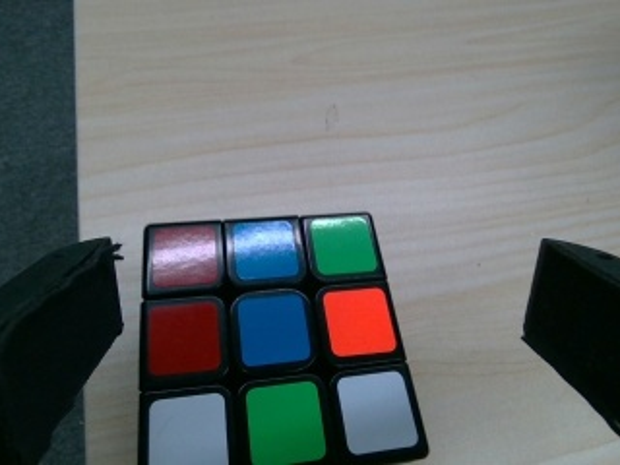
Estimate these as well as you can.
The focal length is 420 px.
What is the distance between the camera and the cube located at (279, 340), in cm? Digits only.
9.0
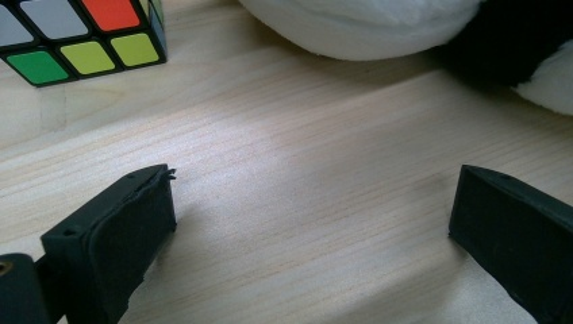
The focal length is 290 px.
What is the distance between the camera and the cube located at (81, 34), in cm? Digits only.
10.7
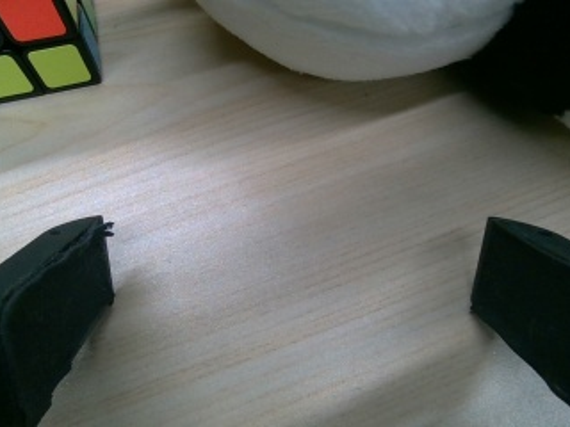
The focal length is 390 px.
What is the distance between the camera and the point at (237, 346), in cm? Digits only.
9.4
